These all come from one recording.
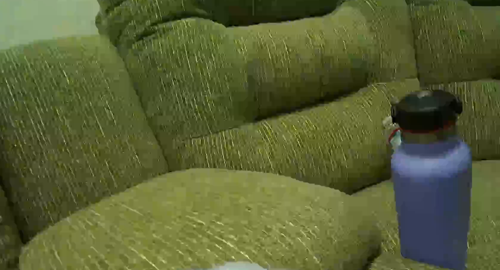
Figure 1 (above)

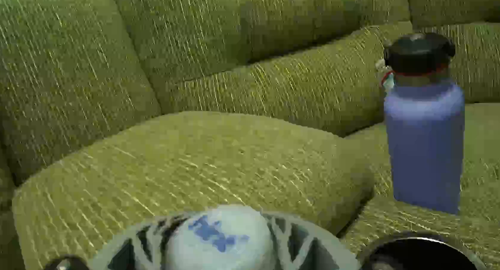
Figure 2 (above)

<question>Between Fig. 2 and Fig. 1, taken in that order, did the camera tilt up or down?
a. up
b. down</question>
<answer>a</answer>
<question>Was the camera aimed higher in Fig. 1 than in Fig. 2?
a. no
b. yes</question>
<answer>b</answer>
